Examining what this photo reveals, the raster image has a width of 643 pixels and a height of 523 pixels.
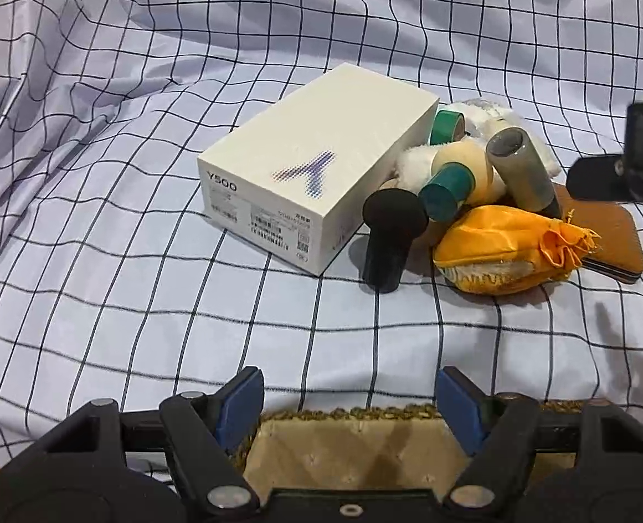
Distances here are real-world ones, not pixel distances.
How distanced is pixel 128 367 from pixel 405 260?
6.86 inches

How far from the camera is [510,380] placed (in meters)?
0.21

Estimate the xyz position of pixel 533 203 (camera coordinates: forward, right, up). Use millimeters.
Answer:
(227, 129, 37)

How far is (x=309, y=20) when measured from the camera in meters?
0.40

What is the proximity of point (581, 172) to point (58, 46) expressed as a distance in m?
0.46

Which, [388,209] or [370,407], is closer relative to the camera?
[370,407]

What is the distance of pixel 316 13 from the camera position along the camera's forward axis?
1.267 feet

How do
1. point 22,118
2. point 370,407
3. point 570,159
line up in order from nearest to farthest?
point 370,407 < point 22,118 < point 570,159

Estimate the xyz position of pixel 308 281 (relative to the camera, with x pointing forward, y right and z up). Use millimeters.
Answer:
(252, -8, -12)

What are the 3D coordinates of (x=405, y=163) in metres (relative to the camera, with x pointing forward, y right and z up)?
(0.271, 0.056, 0.067)

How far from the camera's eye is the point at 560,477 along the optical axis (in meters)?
0.06

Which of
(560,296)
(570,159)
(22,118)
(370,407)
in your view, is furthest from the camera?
(570,159)

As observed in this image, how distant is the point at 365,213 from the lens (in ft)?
0.76

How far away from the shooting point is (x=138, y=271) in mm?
255

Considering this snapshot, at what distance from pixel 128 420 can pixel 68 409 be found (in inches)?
6.28

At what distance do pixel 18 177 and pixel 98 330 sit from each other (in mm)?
173

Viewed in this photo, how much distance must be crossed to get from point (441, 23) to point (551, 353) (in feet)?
1.25

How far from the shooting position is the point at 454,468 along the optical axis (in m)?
0.21

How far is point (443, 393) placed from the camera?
0.12m

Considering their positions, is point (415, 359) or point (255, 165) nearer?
point (415, 359)

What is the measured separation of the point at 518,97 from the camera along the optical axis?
0.41 meters

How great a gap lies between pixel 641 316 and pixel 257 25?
458 mm
